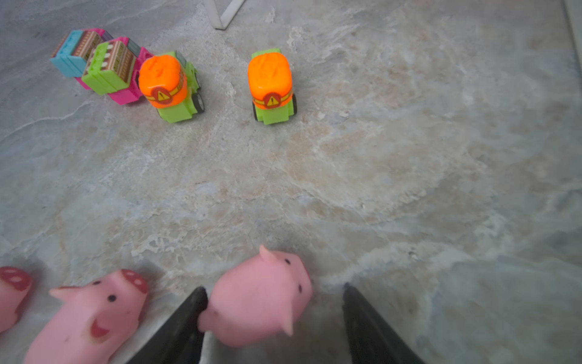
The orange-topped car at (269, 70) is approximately 24 millimeters in width.
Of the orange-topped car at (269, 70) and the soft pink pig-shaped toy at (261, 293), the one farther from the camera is the orange-topped car.
